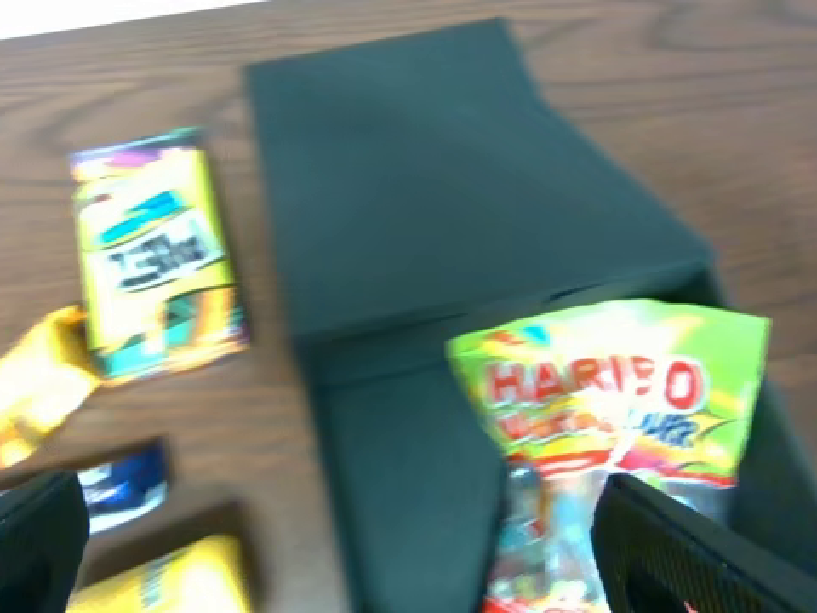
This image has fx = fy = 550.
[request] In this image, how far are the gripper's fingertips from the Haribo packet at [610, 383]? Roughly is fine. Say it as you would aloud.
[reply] twenty-one centimetres
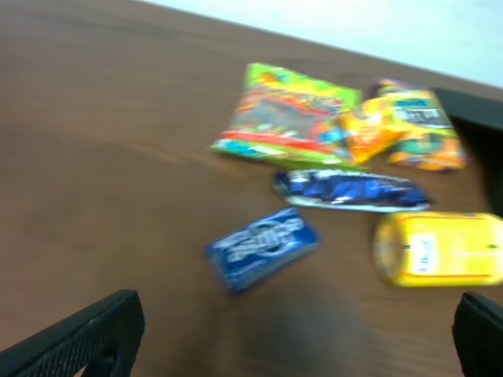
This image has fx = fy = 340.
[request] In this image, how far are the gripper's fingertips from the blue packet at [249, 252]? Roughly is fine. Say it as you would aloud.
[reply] fifteen centimetres
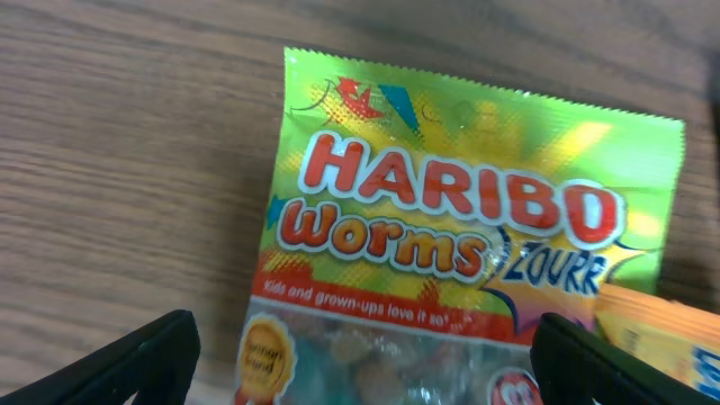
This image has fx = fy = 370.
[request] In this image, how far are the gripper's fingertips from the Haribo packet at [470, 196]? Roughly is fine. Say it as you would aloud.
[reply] six centimetres
